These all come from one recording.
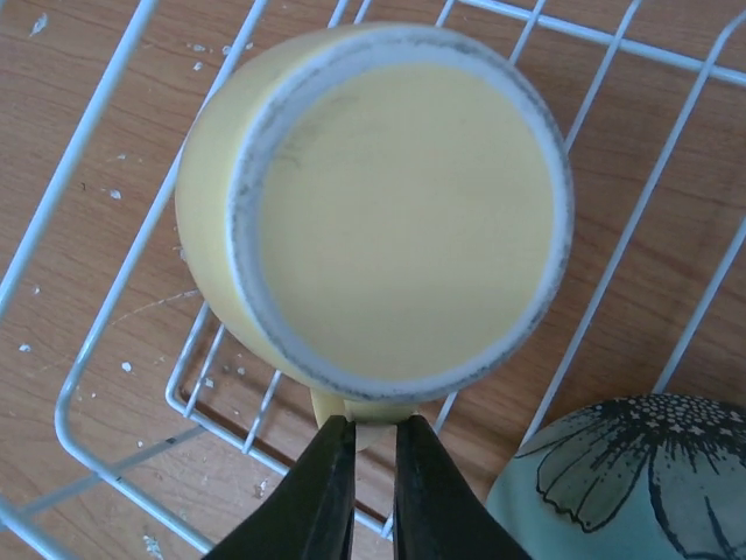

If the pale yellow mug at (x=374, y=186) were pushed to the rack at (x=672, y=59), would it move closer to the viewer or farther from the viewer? farther
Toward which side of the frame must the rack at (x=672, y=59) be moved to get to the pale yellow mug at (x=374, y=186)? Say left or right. left
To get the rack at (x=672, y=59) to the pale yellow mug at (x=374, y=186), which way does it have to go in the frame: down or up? down
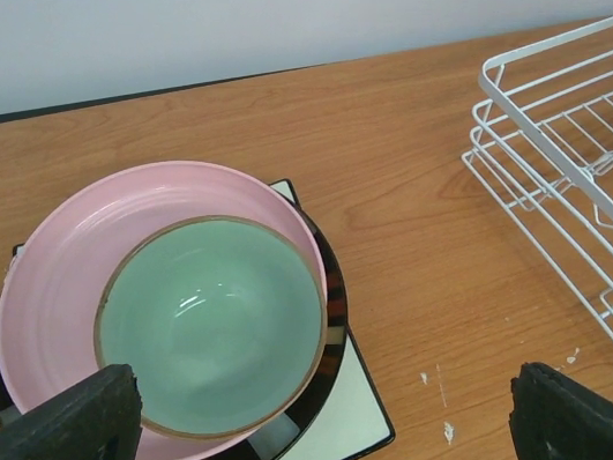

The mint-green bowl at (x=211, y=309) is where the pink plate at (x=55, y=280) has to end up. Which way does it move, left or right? right
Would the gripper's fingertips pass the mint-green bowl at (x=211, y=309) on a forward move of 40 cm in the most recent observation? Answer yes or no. yes
